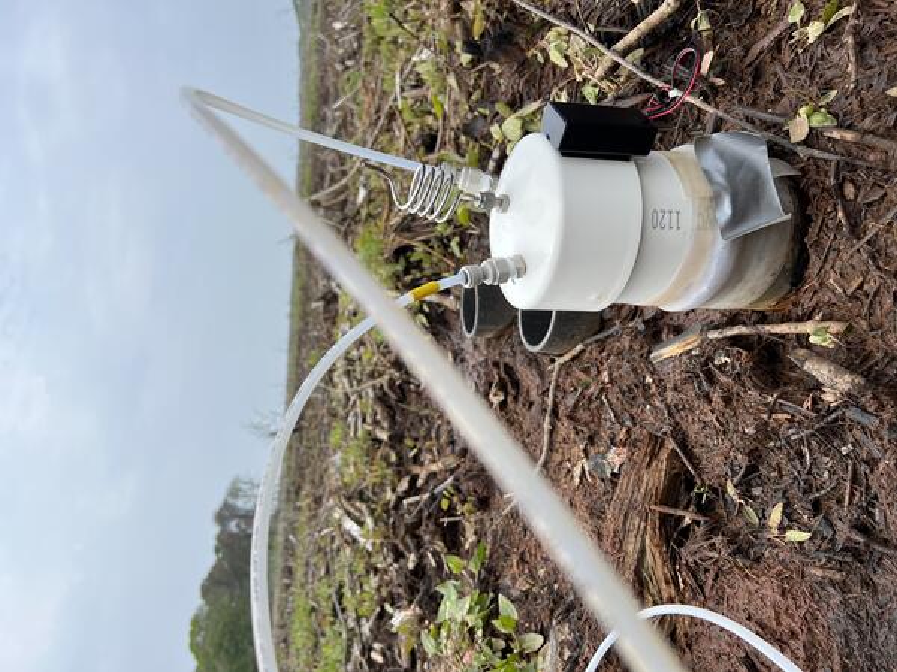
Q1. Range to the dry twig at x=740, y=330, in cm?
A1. Approximately 85.2 centimeters

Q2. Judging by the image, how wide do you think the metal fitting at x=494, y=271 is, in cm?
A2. Approximately 1.8 centimeters

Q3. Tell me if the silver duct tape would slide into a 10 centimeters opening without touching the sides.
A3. Yes

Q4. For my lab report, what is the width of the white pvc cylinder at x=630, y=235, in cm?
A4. Approximately 10.7 centimeters

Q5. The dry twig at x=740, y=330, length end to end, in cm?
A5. Approximately 15.8 centimeters

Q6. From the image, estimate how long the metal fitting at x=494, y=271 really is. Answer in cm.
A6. Approximately 4.4 centimeters

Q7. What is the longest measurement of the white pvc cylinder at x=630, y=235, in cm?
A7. Approximately 20.7 centimeters

